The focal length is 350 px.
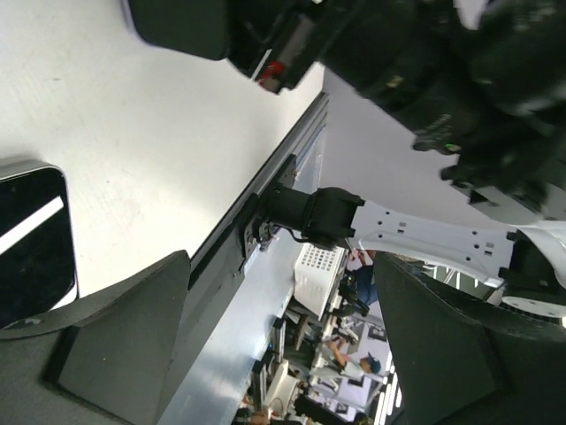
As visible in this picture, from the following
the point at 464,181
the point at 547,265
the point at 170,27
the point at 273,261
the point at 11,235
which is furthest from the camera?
the point at 273,261

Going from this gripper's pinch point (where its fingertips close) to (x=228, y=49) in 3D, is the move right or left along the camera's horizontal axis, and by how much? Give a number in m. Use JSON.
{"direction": "left", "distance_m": 0.031}

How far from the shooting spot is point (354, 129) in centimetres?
76.7

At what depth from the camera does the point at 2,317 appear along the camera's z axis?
0.18 metres

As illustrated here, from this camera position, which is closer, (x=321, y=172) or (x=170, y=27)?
(x=170, y=27)

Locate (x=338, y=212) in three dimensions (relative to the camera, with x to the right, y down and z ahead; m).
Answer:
(0.075, -0.009, 0.499)

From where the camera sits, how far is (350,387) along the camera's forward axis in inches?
157.40

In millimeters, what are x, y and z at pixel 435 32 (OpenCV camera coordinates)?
(76, -94, 175)

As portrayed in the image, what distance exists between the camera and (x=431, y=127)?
0.670 ft

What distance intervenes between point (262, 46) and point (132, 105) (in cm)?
10.0

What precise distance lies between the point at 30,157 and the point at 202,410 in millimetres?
530

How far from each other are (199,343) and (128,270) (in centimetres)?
21.6

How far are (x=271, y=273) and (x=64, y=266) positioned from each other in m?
0.53

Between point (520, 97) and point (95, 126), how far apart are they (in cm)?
23.0

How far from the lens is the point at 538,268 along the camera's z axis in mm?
387

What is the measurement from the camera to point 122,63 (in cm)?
21.1

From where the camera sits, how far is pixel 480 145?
21.0 cm

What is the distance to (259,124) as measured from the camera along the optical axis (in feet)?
1.44

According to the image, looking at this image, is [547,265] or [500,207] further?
[547,265]

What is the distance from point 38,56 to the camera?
0.17 metres

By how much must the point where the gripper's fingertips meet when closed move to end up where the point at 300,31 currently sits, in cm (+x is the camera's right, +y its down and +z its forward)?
(0.9, -11.0, 2.3)

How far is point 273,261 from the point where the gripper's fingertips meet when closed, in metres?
0.57

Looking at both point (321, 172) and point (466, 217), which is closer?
point (466, 217)

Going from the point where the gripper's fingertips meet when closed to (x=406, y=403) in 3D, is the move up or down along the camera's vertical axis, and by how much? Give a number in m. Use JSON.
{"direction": "down", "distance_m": 0.042}

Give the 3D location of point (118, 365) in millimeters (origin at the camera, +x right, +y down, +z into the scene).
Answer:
(-42, 36, 85)

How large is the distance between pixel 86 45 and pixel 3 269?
0.12 metres

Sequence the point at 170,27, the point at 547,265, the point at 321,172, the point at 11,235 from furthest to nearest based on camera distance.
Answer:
the point at 321,172
the point at 547,265
the point at 170,27
the point at 11,235
